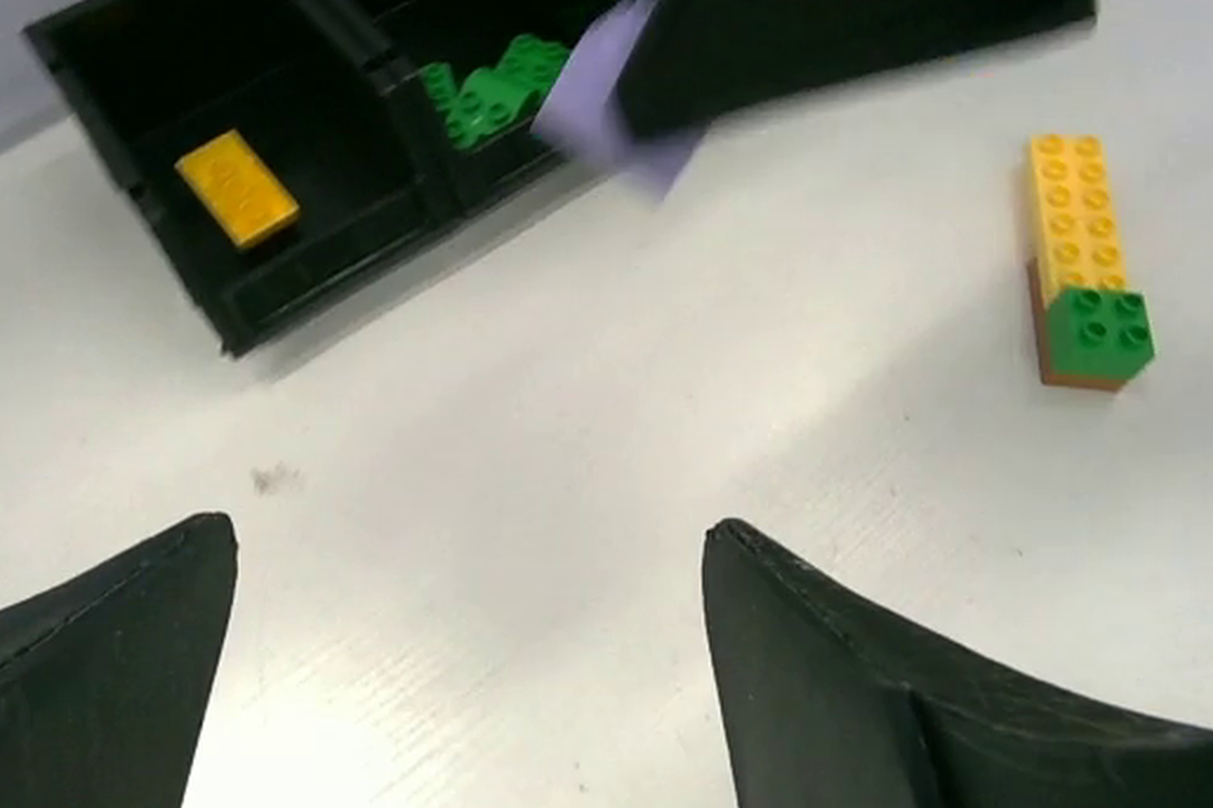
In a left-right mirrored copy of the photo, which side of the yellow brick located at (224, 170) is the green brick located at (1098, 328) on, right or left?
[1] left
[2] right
[1]
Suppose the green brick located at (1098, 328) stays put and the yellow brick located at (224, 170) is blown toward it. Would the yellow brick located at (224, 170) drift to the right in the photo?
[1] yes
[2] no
[1]
